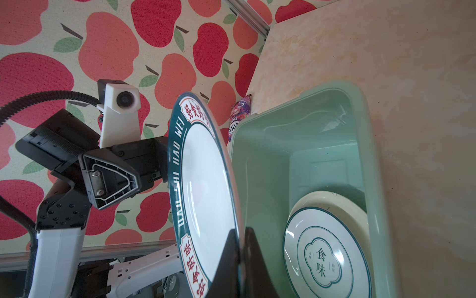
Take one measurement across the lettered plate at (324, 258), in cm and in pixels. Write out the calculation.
Actual size ~ 16.9 cm
Opposite edges: (283, 252), (363, 252)
Apparent size = 363 - 283 = 80 px
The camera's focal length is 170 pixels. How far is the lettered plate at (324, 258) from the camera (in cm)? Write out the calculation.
Depth = focal length * actual size / apparent size = 170 * 16.9 / 80 = 35.9 cm
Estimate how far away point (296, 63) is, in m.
0.54
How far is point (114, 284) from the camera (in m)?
0.35
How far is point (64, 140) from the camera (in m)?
0.22
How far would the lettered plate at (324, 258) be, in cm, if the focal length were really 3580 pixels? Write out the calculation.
Depth = focal length * actual size / apparent size = 3580 * 16.9 / 80 = 756.3 cm
